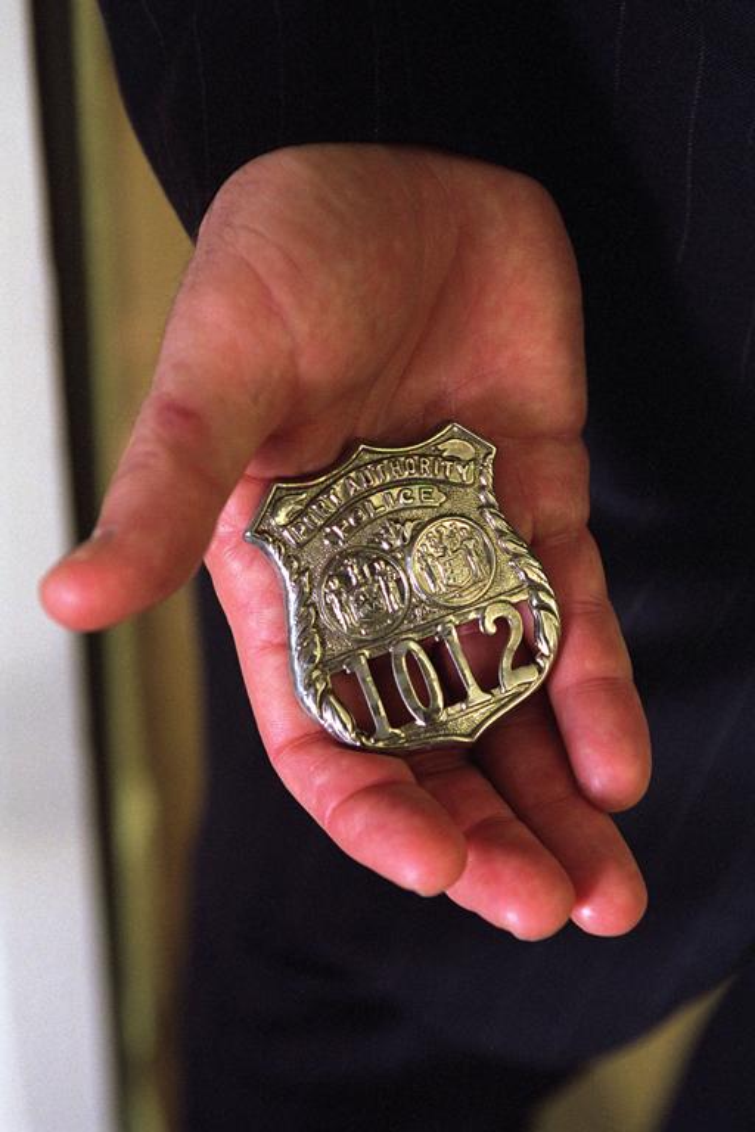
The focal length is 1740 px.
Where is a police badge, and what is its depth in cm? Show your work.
Pixel: (407, 593)
Opposite edges: (363, 445), (449, 743)
Span in pixels = √((449 − 363)² + (743 − 445)²) = 310 px
True span ≈ 6.3 cm
Distance = focal length × true span ÷ span in pixels = 1740 × 6.3 ÷ 310 = 35.4 cm
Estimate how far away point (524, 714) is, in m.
0.355
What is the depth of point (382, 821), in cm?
30.7
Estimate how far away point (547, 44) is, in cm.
37.4
